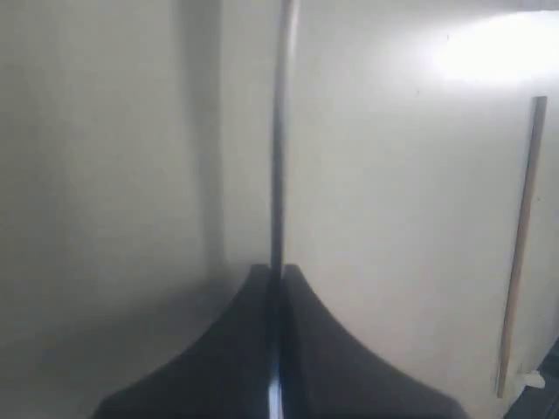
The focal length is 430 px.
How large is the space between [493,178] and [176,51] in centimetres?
21.8

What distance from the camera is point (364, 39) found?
0.472 feet

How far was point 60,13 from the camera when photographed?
79 mm

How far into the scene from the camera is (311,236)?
14.0 cm

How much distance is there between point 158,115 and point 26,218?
33 mm

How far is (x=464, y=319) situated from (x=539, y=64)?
17.0 cm

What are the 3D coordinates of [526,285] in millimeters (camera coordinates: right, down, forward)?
(197, 75, 344)

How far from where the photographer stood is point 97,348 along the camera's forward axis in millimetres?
93

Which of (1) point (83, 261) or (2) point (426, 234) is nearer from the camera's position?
(1) point (83, 261)

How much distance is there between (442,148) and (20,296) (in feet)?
0.57

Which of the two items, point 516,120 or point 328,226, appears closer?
point 328,226

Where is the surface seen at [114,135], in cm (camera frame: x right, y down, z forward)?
(-3.4, -1.1, 8.9)

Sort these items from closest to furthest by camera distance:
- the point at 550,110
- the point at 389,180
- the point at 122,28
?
1. the point at 122,28
2. the point at 389,180
3. the point at 550,110

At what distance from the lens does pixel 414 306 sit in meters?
0.20

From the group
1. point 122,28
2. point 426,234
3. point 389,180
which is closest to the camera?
point 122,28

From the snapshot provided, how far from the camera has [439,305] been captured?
225mm

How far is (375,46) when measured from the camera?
5.86 inches

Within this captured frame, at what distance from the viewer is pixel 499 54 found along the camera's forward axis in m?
0.23

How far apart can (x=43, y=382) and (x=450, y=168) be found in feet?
0.61

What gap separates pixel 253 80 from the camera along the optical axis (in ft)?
0.37

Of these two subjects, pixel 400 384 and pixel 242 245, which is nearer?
pixel 400 384

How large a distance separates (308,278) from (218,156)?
2.23 inches

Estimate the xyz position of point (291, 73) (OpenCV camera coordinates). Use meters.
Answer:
(0.004, -0.033, 0.122)
